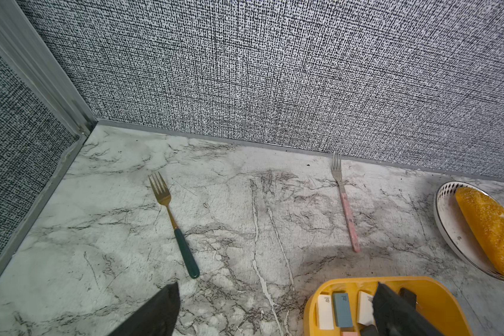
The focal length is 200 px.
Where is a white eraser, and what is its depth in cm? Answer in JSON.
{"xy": [365, 318], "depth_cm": 8.2}
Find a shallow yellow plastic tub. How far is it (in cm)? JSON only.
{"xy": [438, 306], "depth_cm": 31.1}
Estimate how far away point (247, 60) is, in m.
0.35
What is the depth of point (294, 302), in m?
0.32
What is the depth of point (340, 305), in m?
0.31
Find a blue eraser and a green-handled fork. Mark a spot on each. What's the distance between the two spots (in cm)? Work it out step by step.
Blue eraser: at (343, 318), depth ≈ 30.2 cm
Green-handled fork: at (160, 187), depth ≈ 36.3 cm
Offset in the image plane ≈ 36.3 cm
Depth offset = 36.3 - 30.2 = 6.1 cm
Distance = √(offset in the image plane² + depth offset²) = √(36.3² + 6.1²) = 36.8 cm
